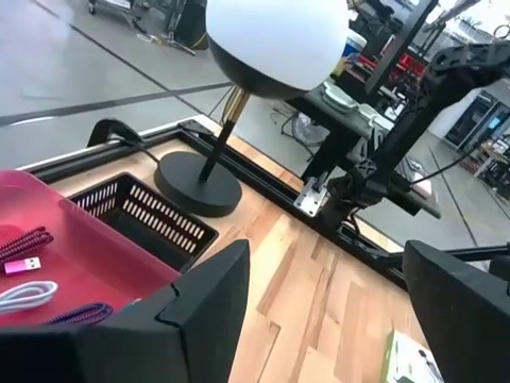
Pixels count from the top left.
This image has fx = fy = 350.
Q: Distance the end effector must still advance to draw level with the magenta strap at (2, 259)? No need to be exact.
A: 0.24 meters in the pointing direction.
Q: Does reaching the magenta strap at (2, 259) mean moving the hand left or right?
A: I'd say left.
